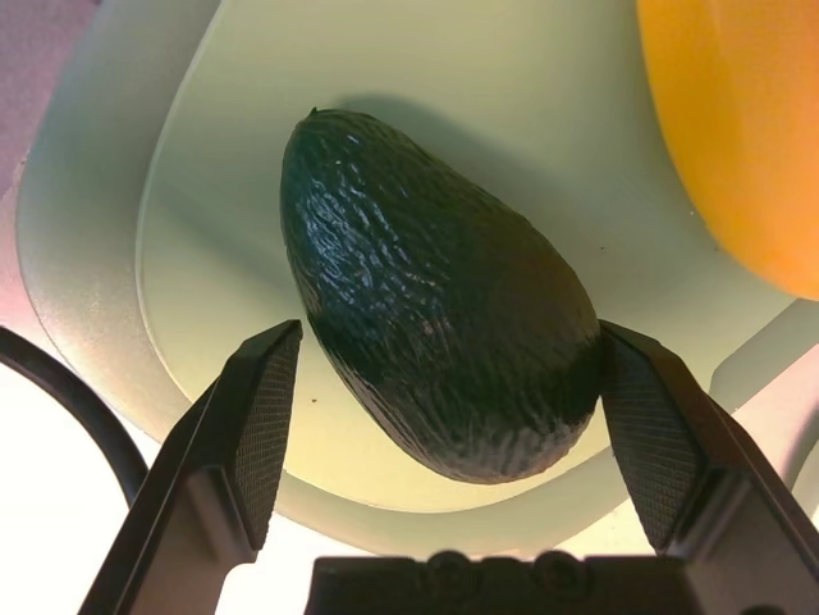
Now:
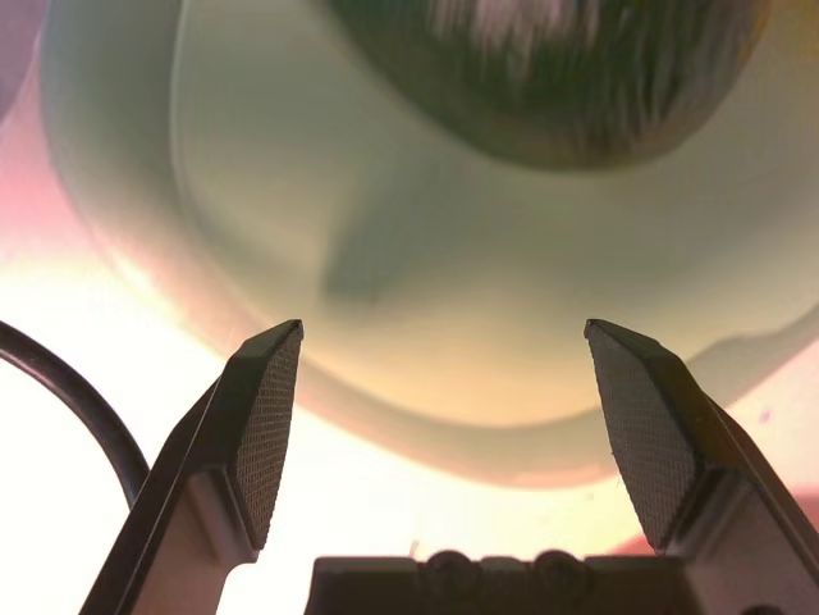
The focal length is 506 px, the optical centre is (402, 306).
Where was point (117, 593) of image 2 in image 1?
on the gripper
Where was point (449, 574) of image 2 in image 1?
on the gripper
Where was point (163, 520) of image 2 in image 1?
on the gripper
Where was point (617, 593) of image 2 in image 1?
on the gripper
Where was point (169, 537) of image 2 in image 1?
on the gripper
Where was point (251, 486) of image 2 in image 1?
on the gripper
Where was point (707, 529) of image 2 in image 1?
on the gripper
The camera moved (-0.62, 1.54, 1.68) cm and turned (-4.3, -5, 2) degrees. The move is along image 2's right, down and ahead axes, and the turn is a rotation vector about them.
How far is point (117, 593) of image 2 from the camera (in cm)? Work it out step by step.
Match in image 1: it moves with the camera, so can't triangulate
Depth by eye ~ 6.2 cm
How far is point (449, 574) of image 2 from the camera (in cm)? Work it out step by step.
Match in image 1: it moves with the camera, so can't triangulate
Depth by eye ~ 6.4 cm
